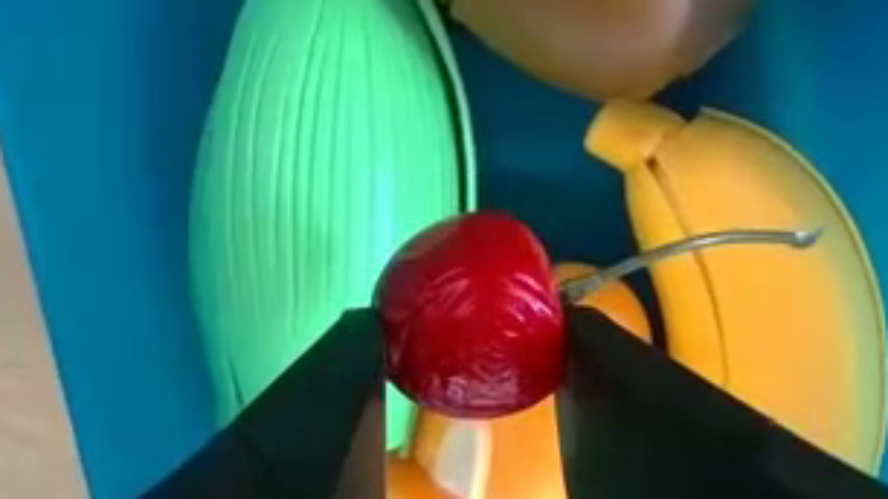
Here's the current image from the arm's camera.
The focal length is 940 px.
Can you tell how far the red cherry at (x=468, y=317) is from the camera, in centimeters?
About 9.8 centimeters.

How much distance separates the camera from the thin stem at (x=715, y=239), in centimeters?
About 14.9 centimeters.

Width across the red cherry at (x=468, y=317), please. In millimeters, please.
About 19 millimeters.

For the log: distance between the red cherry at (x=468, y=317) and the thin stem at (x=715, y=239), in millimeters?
About 67 millimeters.

